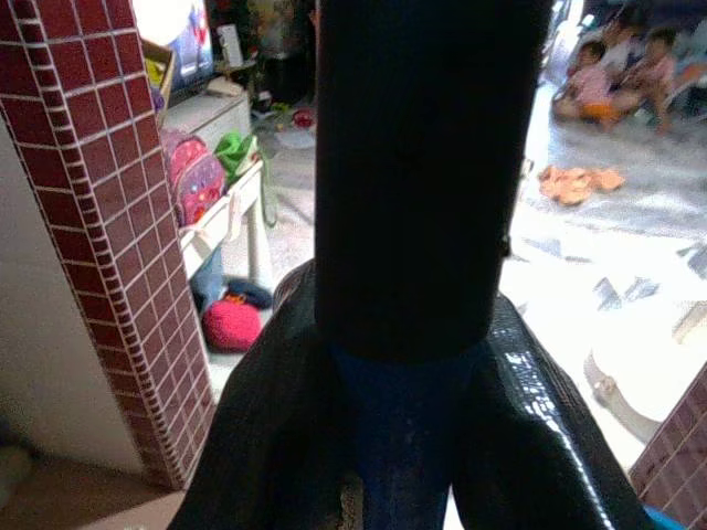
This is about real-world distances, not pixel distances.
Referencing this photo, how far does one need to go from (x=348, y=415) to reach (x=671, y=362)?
49.78 inches

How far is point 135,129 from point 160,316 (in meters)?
0.285

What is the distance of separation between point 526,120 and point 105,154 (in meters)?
0.571

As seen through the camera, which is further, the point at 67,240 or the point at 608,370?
the point at 608,370

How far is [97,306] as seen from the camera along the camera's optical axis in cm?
60.1

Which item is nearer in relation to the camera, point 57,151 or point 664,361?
point 57,151

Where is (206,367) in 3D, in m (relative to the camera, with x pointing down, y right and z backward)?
(0.217, -0.293, -0.902)

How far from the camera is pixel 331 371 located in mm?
62

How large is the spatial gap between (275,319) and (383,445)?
0.080 ft

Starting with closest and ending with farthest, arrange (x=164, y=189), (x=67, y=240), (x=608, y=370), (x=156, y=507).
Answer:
(x=67, y=240) < (x=164, y=189) < (x=156, y=507) < (x=608, y=370)

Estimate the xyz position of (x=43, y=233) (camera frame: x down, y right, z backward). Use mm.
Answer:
(-31, -379, -553)

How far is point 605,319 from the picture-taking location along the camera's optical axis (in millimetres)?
1257

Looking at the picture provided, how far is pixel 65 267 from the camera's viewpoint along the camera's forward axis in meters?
0.574

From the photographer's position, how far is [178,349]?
2.544 ft

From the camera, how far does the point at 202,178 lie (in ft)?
2.995

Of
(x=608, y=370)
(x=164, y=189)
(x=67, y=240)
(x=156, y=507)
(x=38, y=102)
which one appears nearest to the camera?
(x=38, y=102)

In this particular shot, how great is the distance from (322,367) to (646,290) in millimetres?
1590

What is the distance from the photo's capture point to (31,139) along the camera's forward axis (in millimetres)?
476

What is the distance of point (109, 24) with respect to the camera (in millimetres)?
513

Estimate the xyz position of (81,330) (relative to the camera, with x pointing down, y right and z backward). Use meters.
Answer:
(0.103, -0.390, -0.648)

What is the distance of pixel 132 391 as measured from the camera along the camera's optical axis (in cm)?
70.0

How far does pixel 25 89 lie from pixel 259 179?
71.0 centimetres

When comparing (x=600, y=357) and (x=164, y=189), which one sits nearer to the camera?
(x=164, y=189)
